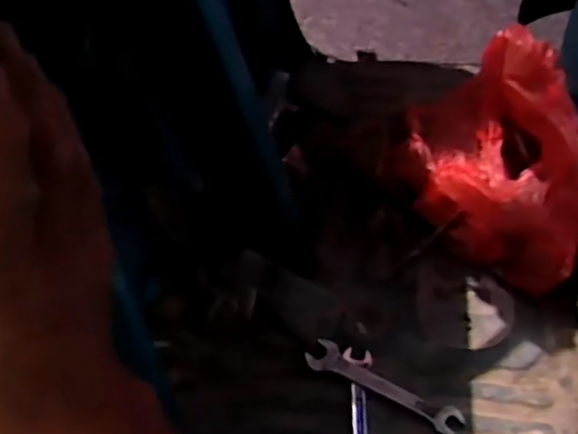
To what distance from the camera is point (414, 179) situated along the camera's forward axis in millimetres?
761

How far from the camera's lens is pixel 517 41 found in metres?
0.664

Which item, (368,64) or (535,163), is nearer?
(535,163)

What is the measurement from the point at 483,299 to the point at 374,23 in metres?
1.036

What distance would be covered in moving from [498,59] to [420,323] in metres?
0.284

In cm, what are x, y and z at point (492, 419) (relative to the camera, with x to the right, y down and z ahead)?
(18.6, 18.5, 59.3)

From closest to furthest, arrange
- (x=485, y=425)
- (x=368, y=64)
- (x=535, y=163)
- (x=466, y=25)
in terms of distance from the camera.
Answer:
(x=485, y=425) < (x=535, y=163) < (x=368, y=64) < (x=466, y=25)

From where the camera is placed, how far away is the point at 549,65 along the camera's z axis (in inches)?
27.58

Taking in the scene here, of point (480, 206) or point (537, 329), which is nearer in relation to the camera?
point (537, 329)

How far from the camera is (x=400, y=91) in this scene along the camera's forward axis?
923 millimetres

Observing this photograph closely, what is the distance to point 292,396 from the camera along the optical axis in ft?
2.005

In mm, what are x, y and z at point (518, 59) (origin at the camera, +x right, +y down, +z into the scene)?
(230, -157, 658)

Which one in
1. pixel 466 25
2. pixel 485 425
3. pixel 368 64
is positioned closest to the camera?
pixel 485 425

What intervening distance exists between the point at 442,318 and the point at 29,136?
523 mm

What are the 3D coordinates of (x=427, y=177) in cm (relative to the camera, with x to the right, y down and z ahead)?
(15.9, -4.5, 75.0)

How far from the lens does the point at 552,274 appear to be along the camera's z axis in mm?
652

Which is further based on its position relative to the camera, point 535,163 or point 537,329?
point 535,163

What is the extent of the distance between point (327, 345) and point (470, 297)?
0.167 m

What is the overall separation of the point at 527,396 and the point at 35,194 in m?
0.512

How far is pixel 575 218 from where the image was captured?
2.048ft

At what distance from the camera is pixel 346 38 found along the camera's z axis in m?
1.514

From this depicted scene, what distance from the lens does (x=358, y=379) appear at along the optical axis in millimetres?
607

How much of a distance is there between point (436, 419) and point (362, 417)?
0.069 meters
